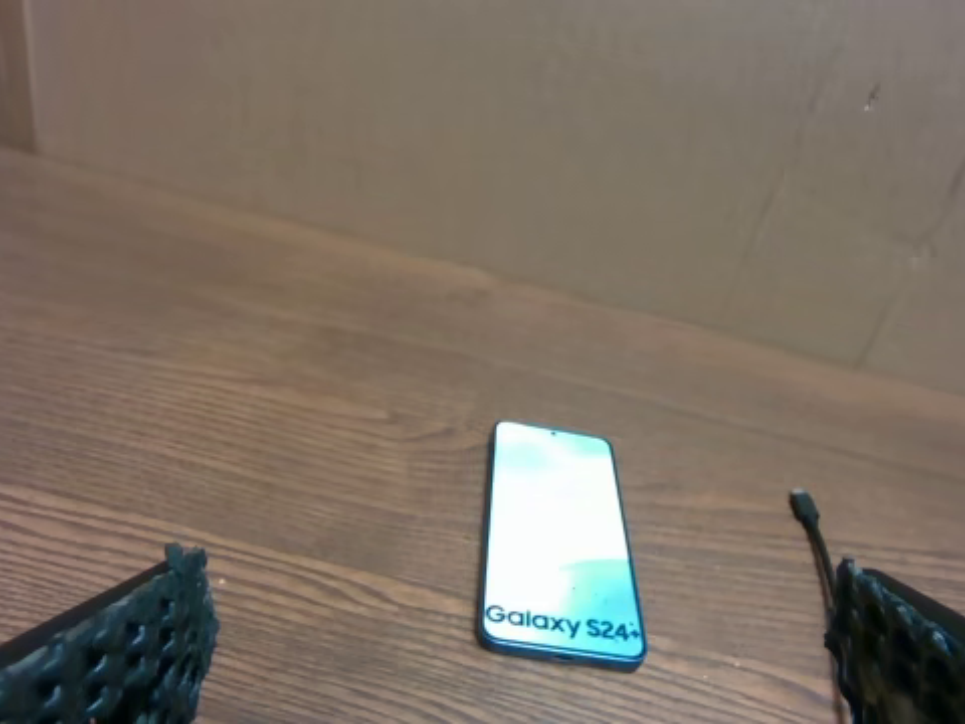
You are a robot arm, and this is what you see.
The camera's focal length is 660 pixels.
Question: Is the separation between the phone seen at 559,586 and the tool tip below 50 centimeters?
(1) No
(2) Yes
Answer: 2

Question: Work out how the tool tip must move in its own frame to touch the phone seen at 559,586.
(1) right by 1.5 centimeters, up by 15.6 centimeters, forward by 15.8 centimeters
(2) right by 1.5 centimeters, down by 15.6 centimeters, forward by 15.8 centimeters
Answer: 2

